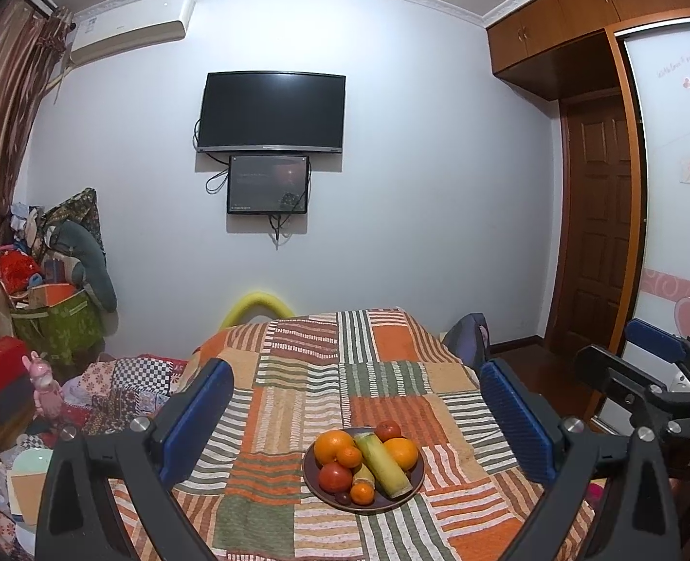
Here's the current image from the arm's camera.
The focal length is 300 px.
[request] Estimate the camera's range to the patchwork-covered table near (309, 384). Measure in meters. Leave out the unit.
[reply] 0.66
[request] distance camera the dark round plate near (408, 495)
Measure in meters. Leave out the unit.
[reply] 0.34
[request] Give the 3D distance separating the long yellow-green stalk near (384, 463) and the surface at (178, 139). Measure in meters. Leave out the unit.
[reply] 1.63
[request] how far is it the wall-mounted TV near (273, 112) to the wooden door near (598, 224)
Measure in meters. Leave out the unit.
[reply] 2.18
